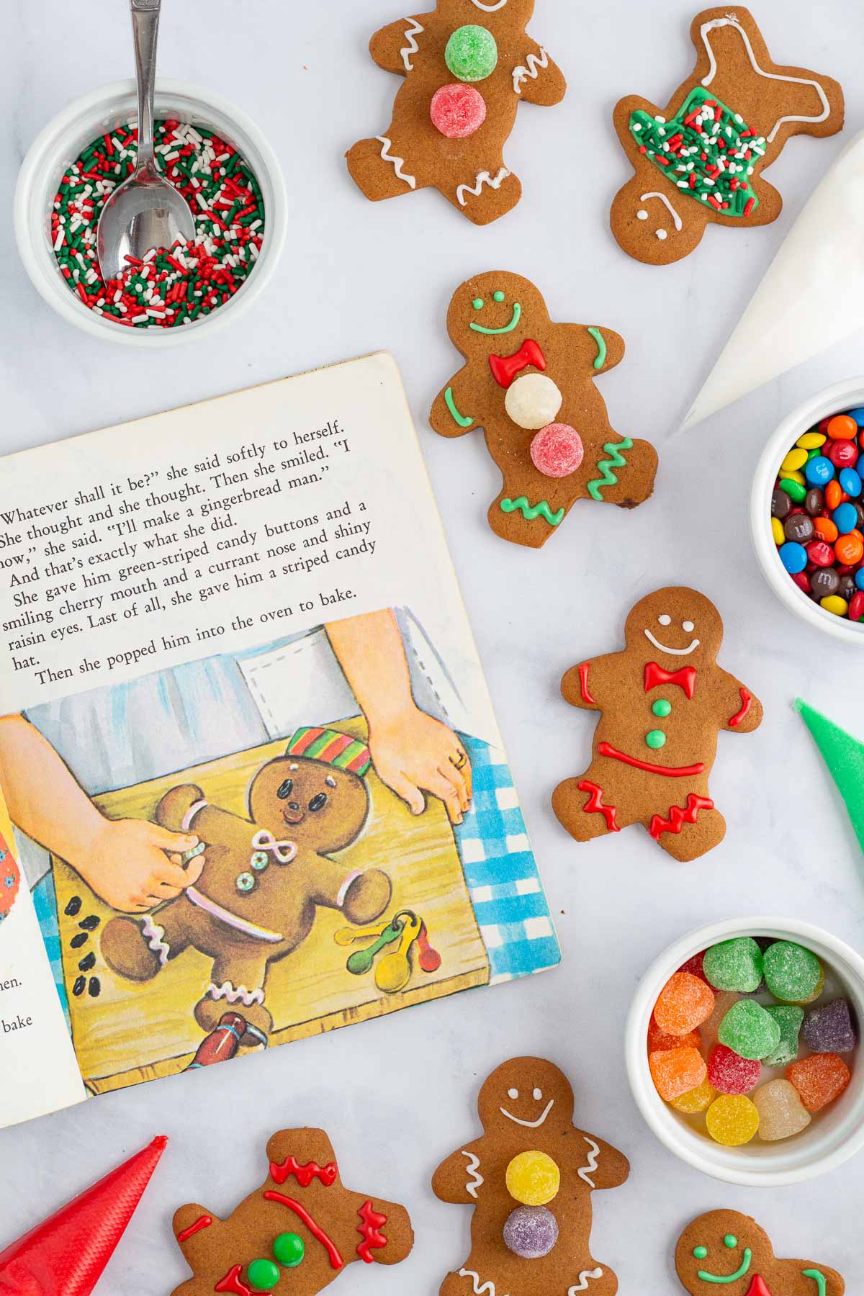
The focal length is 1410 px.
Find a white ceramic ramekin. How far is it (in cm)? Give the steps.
Position in the image: (100, 122)
Endpoints: (17, 226), (279, 166)
Size in the image = √((279 - 17)² + (226 - 166)²) = 269 px
Real size ≈ 8.7 cm
Distance from the camera = focal length × real size / size in the image = 1410 × 8.7 / 269 = 45.6 cm
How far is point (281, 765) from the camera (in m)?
0.481
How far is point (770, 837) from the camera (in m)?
0.490
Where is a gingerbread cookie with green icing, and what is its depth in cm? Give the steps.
Position in the image: (536, 408)
Endpoints: (477, 276), (578, 497)
Size in the image = √((578 - 477)² + (497 - 276)²) = 243 px
Real size ≈ 8.3 cm
Distance from the camera = focal length × real size / size in the image = 1410 × 8.3 / 243 = 48.2 cm
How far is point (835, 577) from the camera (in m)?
0.466
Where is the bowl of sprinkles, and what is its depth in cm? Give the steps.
Position in the image: (162, 275)
Endpoints: (17, 223), (284, 205)
Size in the image = √((284 - 17)² + (223 - 205)²) = 268 px
Real size ≈ 8.9 cm
Distance from the camera = focal length × real size / size in the image = 1410 × 8.9 / 268 = 46.8 cm
